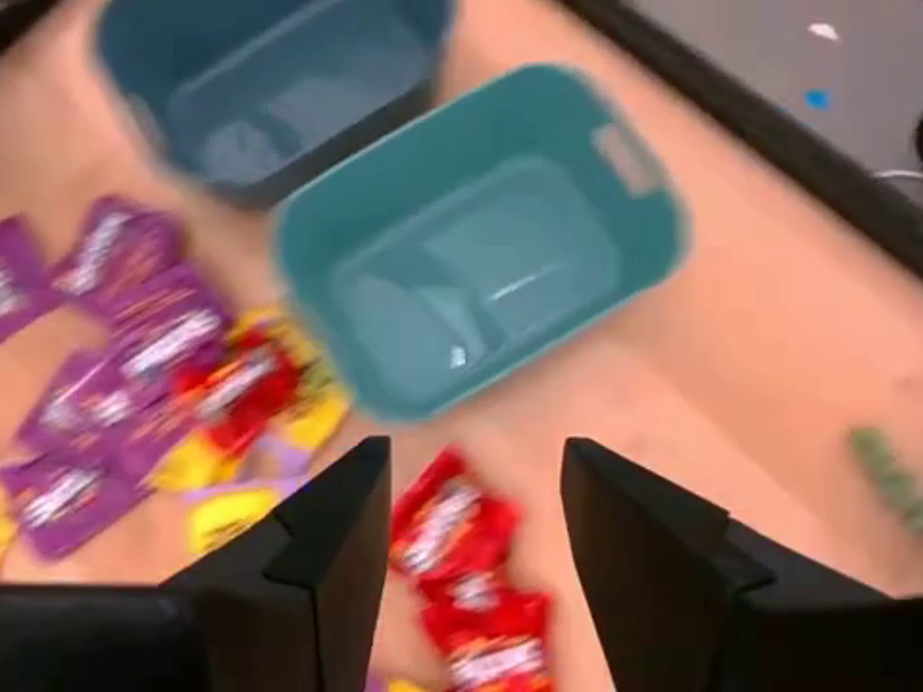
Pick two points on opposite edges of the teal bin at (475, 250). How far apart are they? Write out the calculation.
Physical size ≈ 15.8 cm
Edges: (411, 122), (545, 351)
Size in the image = √((545 − 411)² + (351 − 122)²) = 265 px
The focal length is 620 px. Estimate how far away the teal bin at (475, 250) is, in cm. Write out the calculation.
Distance from the camera = focal length × physical size / size in the image = 620 × 15.8 / 265 = 37.0 cm
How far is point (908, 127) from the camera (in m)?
1.285
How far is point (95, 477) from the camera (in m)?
0.389
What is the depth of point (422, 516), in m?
0.365
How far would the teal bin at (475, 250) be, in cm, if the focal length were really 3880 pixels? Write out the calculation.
Distance from the camera = focal length × physical size / size in the image = 3880 × 15.8 / 265 = 231.3 cm
